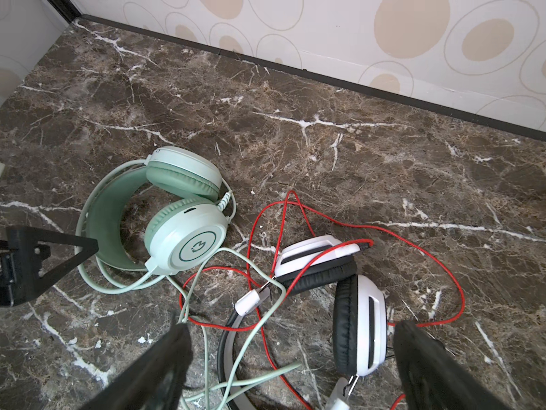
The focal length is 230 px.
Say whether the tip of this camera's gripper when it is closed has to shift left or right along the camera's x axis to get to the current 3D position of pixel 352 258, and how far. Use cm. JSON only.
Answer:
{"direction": "right", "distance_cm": 8.6}

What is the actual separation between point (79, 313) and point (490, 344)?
576 mm

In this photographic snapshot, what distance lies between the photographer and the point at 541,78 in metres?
0.305

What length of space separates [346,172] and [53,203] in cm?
50.6

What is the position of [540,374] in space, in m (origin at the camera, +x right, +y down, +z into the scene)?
(0.334, 0.198, 0.259)

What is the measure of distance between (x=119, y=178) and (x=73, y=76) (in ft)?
1.070

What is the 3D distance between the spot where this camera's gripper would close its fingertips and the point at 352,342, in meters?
0.161

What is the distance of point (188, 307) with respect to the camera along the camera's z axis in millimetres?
347

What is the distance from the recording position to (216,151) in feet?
1.373

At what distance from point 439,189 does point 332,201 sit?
0.170 m

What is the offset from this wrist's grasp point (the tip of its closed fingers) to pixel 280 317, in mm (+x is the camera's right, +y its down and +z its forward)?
(4, 99, 230)

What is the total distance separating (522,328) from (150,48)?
0.791m

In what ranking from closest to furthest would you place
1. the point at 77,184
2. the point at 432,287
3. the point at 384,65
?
the point at 432,287 → the point at 384,65 → the point at 77,184

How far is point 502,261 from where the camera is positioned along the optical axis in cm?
30.0

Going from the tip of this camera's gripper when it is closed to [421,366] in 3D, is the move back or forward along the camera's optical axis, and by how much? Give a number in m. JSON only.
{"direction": "back", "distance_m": 0.023}

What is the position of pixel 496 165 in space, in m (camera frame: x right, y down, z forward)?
(0.362, -0.060, 0.339)

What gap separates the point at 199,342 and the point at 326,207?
256 millimetres

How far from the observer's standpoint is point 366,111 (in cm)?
40.1

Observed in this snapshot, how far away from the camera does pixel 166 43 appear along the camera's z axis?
0.516 m

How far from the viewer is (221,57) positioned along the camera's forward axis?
0.484 metres

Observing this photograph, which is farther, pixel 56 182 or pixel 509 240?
pixel 56 182

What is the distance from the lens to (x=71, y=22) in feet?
1.886

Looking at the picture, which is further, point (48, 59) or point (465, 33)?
point (48, 59)

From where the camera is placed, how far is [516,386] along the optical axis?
260mm

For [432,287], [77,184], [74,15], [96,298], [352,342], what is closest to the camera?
[352,342]

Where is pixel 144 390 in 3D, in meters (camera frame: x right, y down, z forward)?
(-0.036, 0.050, 0.070)

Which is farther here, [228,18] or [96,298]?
[228,18]
